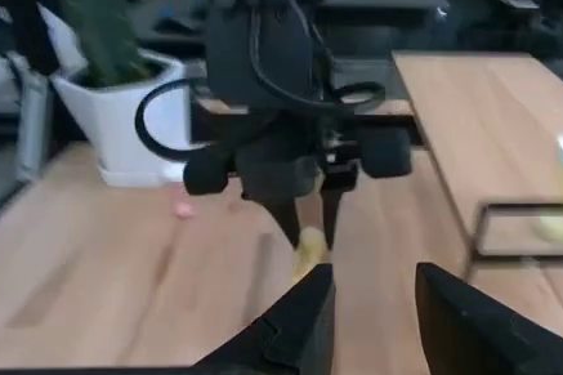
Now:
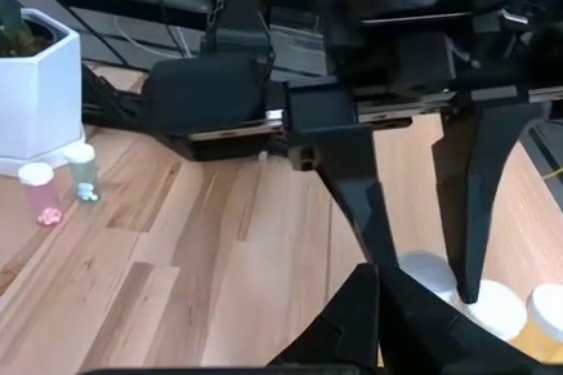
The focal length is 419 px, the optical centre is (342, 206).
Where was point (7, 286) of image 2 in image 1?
[170, 261]
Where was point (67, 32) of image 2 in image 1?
[172, 65]
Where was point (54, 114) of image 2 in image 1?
[173, 130]
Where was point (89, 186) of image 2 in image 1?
hidden
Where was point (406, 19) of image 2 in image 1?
moved
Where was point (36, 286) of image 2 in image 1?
[192, 259]
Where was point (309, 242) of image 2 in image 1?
[396, 203]
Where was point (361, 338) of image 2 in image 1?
on the gripper
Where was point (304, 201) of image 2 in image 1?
hidden
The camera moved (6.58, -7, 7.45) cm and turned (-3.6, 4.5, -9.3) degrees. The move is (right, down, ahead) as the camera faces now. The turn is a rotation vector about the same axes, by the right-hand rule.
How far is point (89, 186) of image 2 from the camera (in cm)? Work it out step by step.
Same point in image 1: hidden, so can't triangulate
Depth ≈ 44.0 cm
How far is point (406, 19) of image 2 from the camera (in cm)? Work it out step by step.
Same point in image 1: it moved, so can't triangulate
Depth ≈ 14.8 cm
